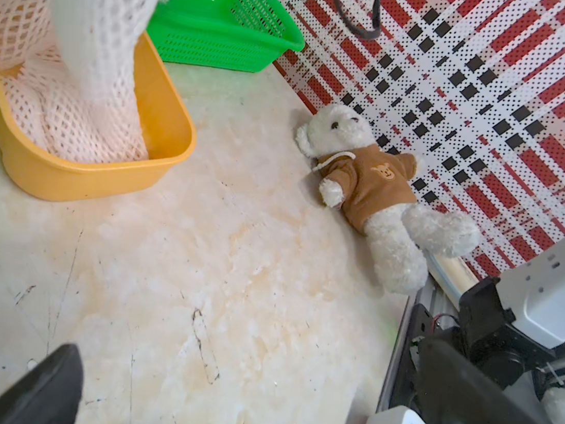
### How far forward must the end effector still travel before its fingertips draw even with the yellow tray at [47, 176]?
6.4 inches

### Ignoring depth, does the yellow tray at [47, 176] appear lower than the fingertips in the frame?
No

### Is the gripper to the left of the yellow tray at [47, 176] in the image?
No

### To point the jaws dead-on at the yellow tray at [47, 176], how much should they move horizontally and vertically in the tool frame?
5.8 inches to the left, 1.3 inches down

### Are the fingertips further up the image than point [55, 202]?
No

